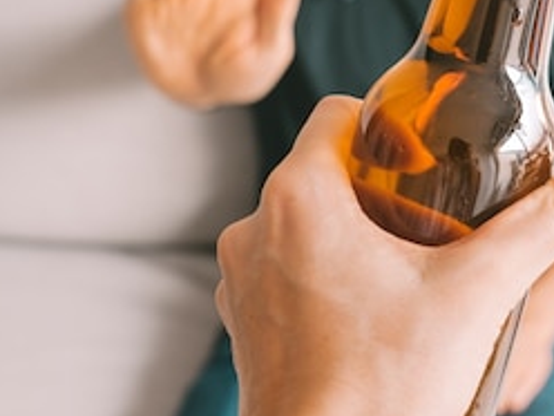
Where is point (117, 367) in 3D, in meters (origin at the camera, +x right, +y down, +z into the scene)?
(-0.18, 0.18, 1.20)

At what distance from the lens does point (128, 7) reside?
1082mm

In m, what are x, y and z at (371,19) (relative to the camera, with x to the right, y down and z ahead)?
(0.11, -0.23, 1.18)

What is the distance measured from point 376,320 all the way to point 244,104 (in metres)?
0.78

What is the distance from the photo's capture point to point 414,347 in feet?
1.51

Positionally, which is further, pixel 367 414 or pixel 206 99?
pixel 206 99

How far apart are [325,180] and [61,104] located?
0.87 m

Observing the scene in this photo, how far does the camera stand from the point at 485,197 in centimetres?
50

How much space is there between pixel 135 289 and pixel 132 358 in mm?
126

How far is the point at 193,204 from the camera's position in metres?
1.32

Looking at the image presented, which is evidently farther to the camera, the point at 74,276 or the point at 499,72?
the point at 74,276

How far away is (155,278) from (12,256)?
0.67 feet

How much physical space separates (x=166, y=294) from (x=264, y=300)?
82 centimetres

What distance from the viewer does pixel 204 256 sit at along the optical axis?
4.57ft

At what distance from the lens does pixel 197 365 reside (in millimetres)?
1207

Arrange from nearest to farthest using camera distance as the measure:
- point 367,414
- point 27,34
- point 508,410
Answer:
point 367,414
point 508,410
point 27,34

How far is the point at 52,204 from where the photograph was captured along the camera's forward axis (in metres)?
1.34

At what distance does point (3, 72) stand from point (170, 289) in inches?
13.6

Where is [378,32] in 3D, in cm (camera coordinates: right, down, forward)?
(12, -21, 117)

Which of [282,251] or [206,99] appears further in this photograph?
[206,99]

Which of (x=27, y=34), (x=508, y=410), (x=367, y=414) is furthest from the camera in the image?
(x=27, y=34)

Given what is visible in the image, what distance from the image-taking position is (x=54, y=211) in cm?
135

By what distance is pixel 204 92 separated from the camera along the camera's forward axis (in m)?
1.14
